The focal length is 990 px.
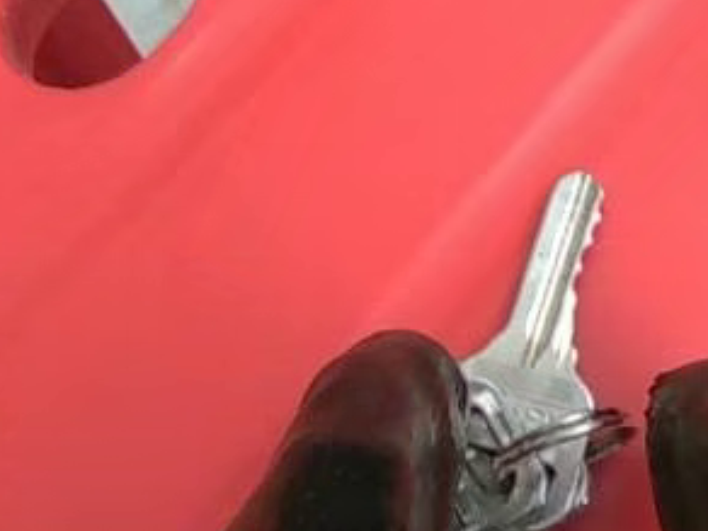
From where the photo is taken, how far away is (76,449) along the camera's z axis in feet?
0.401

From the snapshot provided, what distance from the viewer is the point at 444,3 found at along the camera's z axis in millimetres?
135

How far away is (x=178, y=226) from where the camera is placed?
132 millimetres

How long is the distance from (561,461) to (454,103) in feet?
0.160

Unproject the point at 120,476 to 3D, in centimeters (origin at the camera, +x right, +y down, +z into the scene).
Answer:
(-2.8, 2.5, 11.9)

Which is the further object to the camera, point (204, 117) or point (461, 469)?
point (204, 117)

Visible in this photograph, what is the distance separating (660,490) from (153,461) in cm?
6.1

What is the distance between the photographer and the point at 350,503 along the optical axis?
6.5cm

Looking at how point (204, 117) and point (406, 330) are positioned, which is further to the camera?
point (204, 117)

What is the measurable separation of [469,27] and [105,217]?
5.4 centimetres

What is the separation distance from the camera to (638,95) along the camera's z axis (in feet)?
0.405

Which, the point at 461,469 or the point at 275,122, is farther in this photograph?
the point at 275,122

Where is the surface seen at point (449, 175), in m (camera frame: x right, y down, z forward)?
(0.012, -0.011, 0.125)

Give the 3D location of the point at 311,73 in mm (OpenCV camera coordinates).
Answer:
(-6, -26, 136)

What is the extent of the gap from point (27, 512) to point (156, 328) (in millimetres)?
27

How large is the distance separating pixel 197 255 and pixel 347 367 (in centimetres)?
3.6

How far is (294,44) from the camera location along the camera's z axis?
0.456 feet

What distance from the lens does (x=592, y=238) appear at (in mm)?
118

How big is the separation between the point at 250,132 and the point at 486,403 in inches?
1.93

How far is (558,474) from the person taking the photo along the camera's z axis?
11.1 centimetres

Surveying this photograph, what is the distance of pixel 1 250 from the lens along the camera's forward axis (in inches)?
5.38
